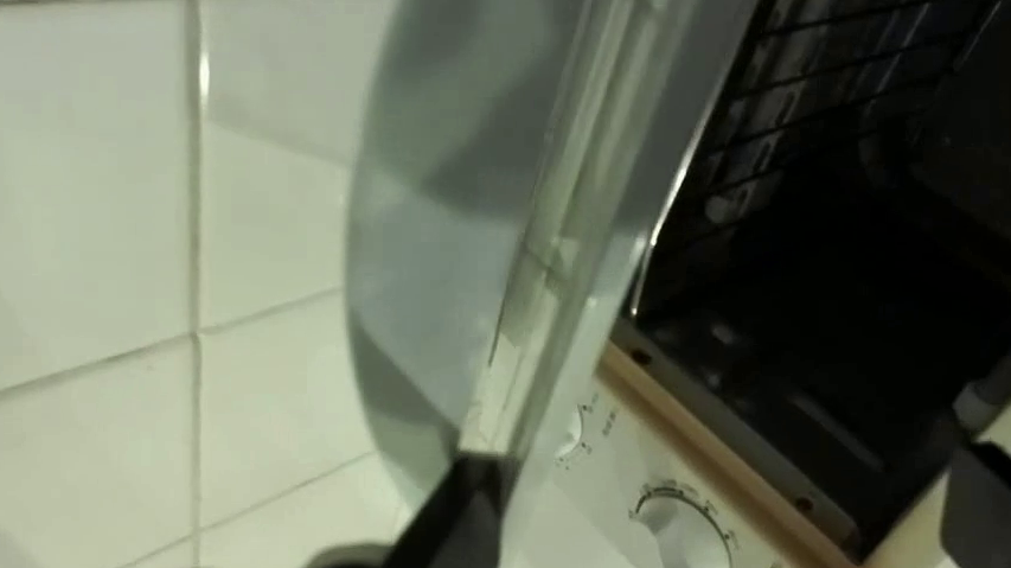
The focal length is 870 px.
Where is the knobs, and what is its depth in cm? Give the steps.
Pixel: (690, 549)
Opposite edges: (660, 554), (718, 524)
Apparent size = √((718 - 660)² + (554 - 524)²) = 65 px
Physical size ≈ 2.2 cm
Depth = focal length × physical size / apparent size = 870 × 2.2 / 65 = 29.4 cm
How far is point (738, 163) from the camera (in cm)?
35.2
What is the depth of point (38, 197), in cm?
21.3
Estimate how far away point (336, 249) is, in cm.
29.6
